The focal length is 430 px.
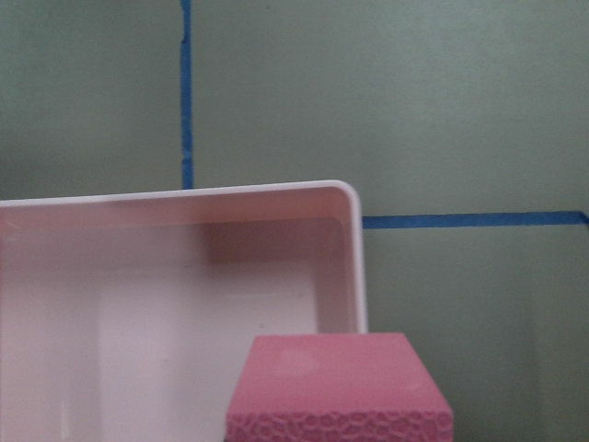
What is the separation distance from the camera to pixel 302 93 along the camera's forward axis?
356 millimetres

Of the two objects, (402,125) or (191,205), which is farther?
(402,125)

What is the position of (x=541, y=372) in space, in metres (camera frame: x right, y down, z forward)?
(0.181, 0.113, 0.313)

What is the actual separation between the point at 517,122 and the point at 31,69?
1.398ft

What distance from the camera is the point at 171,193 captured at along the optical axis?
25.7 centimetres

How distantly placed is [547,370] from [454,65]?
0.797ft

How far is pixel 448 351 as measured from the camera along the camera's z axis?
0.323 m

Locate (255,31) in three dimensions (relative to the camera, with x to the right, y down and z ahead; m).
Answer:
(-0.035, -0.162, 0.366)

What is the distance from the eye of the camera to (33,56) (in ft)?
1.291

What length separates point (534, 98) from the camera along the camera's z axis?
33.0 cm

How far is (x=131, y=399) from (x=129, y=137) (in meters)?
0.221

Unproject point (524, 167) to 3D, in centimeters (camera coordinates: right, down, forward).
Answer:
(17.5, -4.0, 32.6)

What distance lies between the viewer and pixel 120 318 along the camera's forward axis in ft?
1.172

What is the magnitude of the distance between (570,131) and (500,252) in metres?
0.107

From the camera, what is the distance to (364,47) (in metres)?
0.352

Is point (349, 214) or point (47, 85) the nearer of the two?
point (349, 214)

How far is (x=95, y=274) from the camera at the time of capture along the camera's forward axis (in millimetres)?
363

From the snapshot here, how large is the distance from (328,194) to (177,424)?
0.753 ft

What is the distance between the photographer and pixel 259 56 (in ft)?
1.192

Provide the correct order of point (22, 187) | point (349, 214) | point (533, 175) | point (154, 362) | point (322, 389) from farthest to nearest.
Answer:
1. point (22, 187)
2. point (154, 362)
3. point (533, 175)
4. point (349, 214)
5. point (322, 389)

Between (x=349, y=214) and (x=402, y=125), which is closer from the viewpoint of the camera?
(x=349, y=214)

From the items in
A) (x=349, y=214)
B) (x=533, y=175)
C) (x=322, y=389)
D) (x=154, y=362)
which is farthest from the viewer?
(x=154, y=362)

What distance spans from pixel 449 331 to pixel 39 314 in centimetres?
34.2
